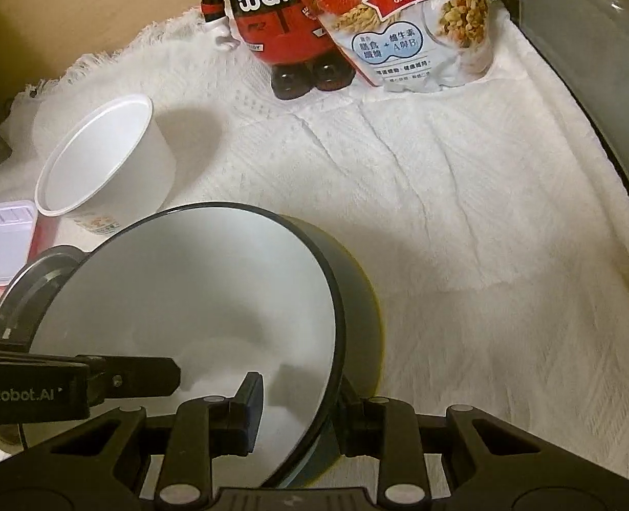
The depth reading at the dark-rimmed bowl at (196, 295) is 164 millimeters.
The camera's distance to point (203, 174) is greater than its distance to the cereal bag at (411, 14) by 85 millimeters.
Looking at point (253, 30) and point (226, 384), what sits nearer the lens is point (226, 384).
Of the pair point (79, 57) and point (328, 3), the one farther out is point (79, 57).
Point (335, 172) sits 302 millimeters from the camera.
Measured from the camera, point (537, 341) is 190 millimeters away.
